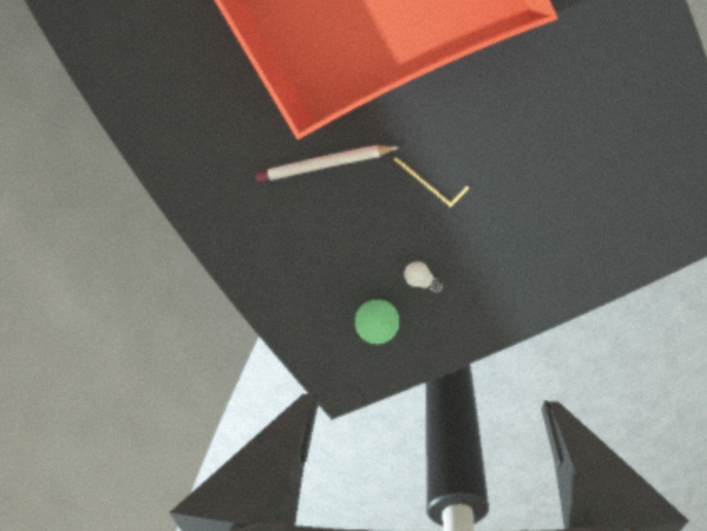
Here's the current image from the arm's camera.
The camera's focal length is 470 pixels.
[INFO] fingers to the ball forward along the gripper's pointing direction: 0.24 meters
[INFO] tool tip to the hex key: 0.29 meters
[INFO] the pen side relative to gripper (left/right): left
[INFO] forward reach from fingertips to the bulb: 0.26 meters
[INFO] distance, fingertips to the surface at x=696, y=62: 0.40 meters
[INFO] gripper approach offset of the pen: 0.28 meters
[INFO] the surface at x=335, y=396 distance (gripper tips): 0.40 meters
